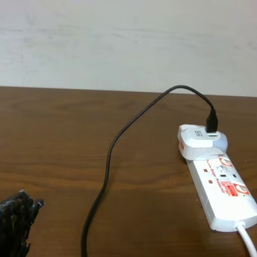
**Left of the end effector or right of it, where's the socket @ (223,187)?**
Relative to the end effector, the socket @ (223,187) falls on the right.

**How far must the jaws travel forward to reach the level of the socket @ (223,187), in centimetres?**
The gripper's remaining advance to be level with the socket @ (223,187) is 17.6cm.

